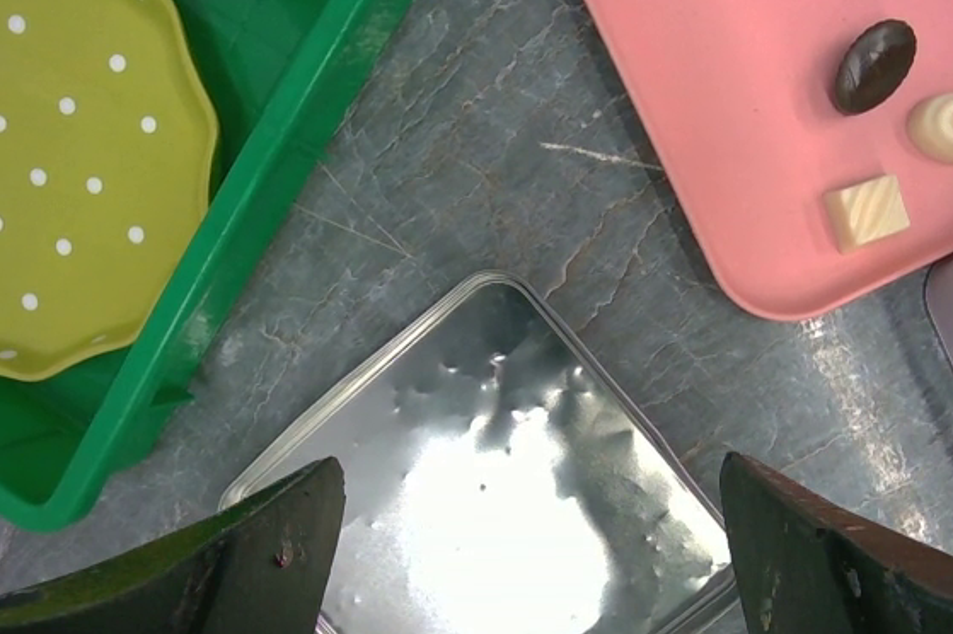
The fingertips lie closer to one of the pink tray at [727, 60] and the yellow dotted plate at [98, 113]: the pink tray.
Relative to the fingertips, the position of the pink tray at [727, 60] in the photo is higher.
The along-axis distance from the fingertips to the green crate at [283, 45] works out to 22 centimetres.
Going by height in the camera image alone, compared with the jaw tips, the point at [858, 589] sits lower.
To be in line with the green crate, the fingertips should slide 11 centimetres to the left.
